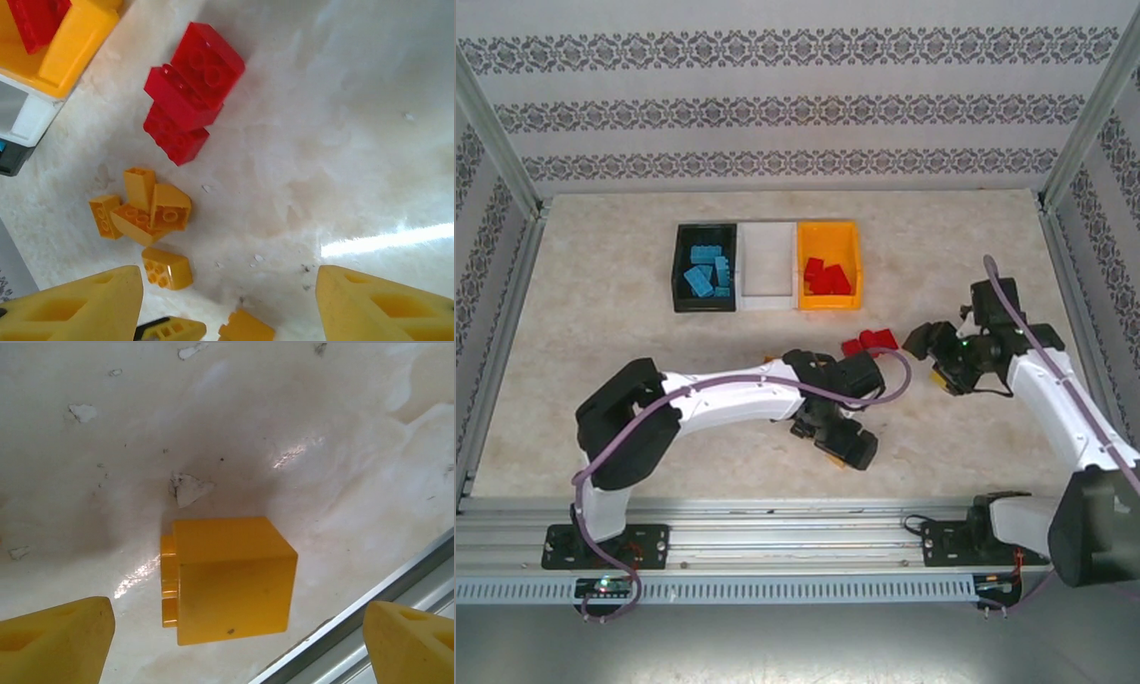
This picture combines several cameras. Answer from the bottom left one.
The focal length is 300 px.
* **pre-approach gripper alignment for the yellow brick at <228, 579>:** left by 0.1 inches; up by 0.4 inches
